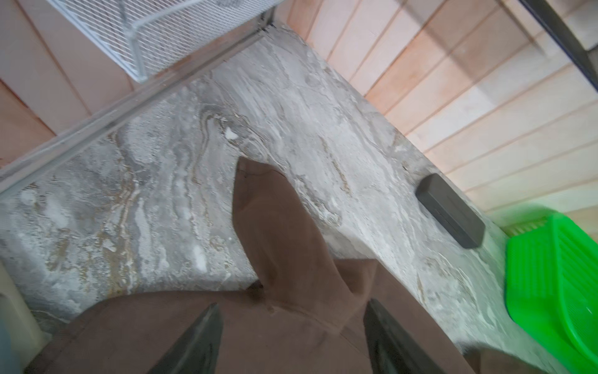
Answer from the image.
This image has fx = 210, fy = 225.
Input: how far away is the spot at column 477, row 293 from the camera in this shot
Report lengths in centimetres. Answer in JSON.
Output: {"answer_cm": 41.9}
Input: How far back from the lens is the spot at column 514, row 283? Report lengths in centimetres. Answer in JSON.
Output: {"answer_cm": 43.8}
Input: depth of the spot at column 402, row 229
Report lengths in centimetres. Answer in JSON.
Output: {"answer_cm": 40.1}
Input: Checking: how far is the spot at column 402, row 229 from the spot at column 429, row 26? Report lengths in centimetres. Answer in JSON.
Output: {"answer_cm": 34.5}
Input: For this photo, is the spot at column 59, row 157 or the spot at column 429, row 26 closer to the camera? Answer in JSON.
Output: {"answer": "spot at column 59, row 157"}
Input: In this picture, how far from the camera is the spot at column 251, row 96? Report lengths in centimetres. Answer in JSON.
Output: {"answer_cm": 37.4}
Input: For this image, determine the depth of the spot at column 337, row 198. Report lengths in centimetres. Answer in JSON.
Output: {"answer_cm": 36.9}
